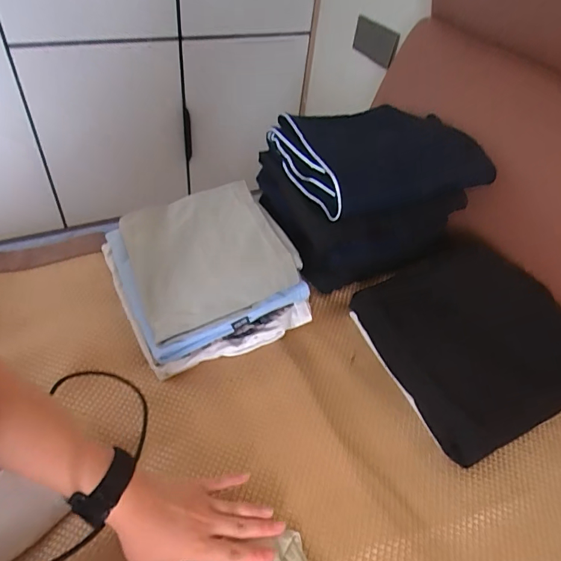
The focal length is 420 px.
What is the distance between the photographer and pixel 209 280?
0.60m

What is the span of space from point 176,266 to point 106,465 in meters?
0.32

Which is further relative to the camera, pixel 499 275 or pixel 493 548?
pixel 499 275

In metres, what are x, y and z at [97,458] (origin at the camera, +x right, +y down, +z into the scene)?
(-0.157, 0.153, 0.362)

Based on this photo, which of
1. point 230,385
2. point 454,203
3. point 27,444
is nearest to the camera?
point 27,444

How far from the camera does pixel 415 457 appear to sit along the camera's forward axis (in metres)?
0.50

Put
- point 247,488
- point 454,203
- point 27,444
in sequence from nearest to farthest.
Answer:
point 27,444
point 247,488
point 454,203

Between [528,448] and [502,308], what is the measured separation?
0.582ft

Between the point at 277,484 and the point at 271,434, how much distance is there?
5.6 centimetres

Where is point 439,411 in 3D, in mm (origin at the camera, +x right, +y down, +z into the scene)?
(203, 167, 539)

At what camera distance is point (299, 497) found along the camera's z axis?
0.46 m

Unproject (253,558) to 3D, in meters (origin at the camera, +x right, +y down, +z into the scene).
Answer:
(-0.026, 0.265, 0.403)

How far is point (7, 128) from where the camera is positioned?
1.19 meters

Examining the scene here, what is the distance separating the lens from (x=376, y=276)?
0.66 metres

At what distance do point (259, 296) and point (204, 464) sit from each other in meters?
0.21

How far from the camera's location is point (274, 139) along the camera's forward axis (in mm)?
673

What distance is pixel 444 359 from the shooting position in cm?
57.3

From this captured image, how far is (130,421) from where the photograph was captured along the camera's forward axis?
0.51 m

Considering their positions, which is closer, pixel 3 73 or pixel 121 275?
pixel 121 275

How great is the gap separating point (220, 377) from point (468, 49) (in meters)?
0.76

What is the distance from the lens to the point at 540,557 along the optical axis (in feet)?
1.46

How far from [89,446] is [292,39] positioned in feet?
3.79
